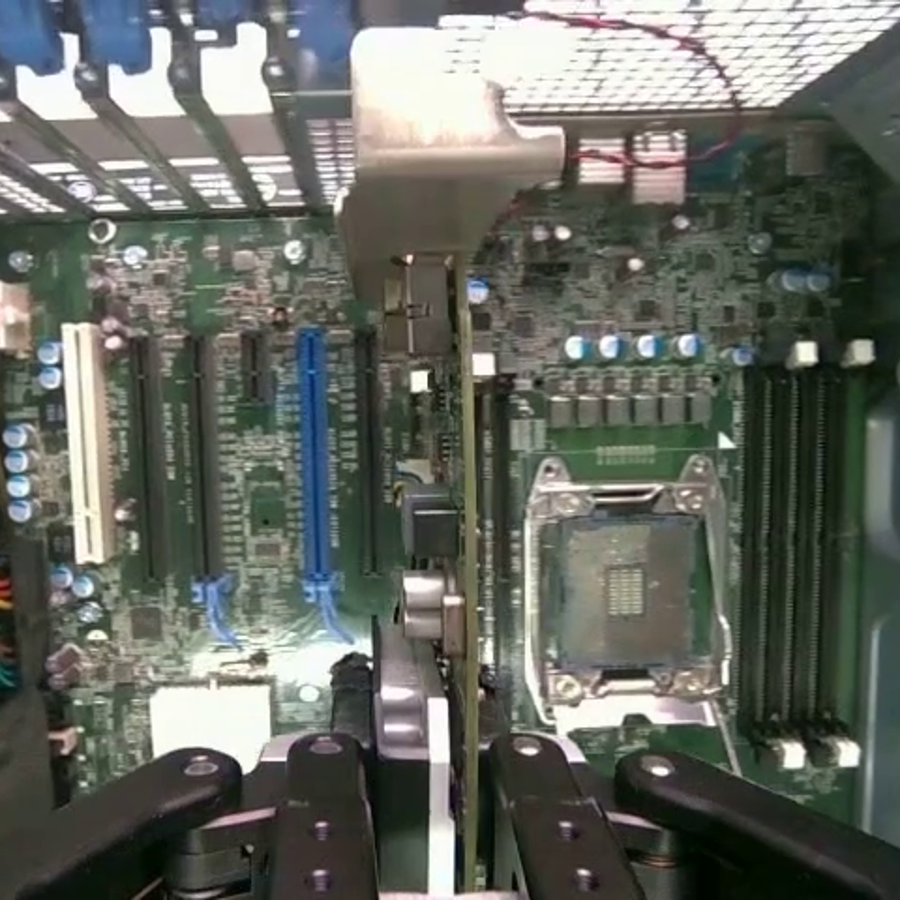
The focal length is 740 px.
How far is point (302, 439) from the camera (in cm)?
27.0
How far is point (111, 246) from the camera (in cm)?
26.7
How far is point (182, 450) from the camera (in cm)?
27.3
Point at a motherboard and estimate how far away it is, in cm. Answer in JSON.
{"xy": [263, 490], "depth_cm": 27.5}
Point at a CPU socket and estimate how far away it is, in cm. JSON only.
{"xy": [619, 582], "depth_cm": 27.7}
